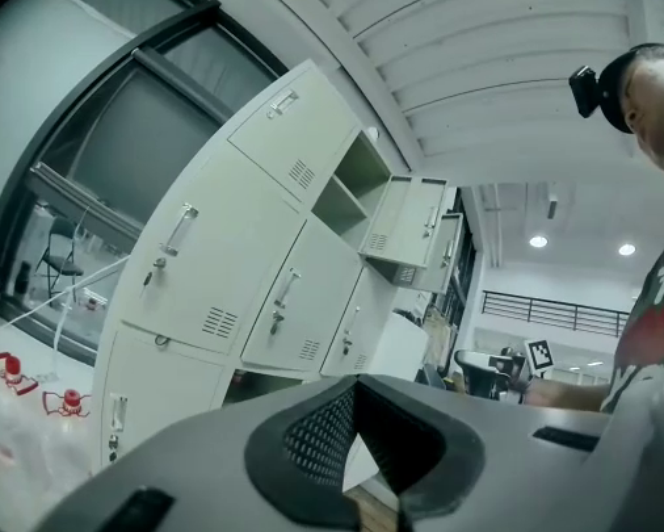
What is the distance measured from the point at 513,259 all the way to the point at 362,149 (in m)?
7.084

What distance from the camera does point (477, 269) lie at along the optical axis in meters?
5.021

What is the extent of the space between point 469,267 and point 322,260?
577.1cm

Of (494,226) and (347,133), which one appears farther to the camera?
(494,226)

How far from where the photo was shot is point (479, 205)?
4.122m

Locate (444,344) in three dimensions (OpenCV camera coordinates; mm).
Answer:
(1465, 1018, 2242)

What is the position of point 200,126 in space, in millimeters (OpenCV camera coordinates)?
(-780, -830, 954)

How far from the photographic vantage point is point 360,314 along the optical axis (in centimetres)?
73.7

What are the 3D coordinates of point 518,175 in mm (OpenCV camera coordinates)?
(1455, -763, 1146)

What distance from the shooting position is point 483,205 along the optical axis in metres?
4.175

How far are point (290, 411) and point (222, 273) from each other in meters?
0.436

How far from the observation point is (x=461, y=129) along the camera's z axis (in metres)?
1.338

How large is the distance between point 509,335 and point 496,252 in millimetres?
2581

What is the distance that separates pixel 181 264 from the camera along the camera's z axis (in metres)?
0.374

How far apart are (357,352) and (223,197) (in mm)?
697

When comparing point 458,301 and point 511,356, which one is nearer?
point 511,356

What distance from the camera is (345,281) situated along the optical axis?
69.3 cm

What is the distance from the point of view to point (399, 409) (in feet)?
0.228

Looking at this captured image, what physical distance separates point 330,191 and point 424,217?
14.81 inches

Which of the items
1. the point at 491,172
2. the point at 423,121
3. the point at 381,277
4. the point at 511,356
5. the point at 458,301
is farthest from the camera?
the point at 458,301

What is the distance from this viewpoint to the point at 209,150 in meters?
0.392

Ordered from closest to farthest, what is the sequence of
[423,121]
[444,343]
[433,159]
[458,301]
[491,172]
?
[491,172], [423,121], [433,159], [444,343], [458,301]

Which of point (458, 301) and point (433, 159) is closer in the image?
point (433, 159)
